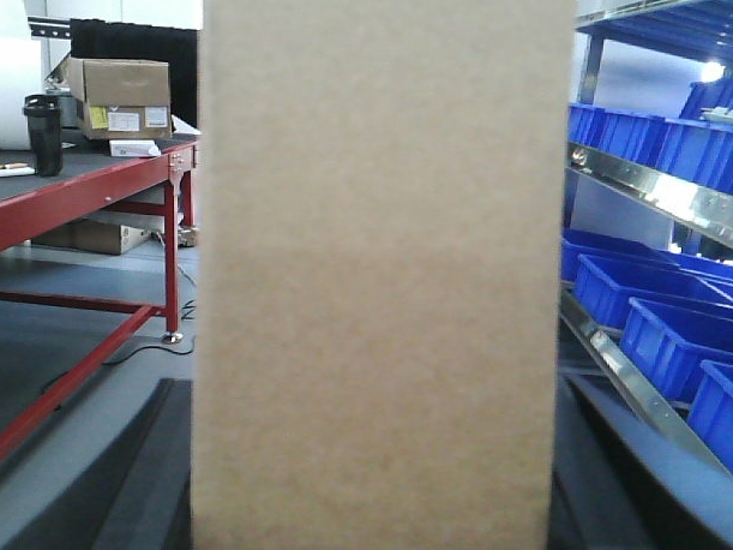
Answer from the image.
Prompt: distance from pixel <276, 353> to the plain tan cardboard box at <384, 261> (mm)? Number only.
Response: 19

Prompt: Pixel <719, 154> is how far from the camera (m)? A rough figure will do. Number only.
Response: 1.07

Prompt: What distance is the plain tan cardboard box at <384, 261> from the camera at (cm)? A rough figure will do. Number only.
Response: 8

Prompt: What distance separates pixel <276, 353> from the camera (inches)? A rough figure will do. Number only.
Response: 3

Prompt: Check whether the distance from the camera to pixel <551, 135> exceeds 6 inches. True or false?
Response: false

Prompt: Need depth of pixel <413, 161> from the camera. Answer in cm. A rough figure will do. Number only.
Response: 8

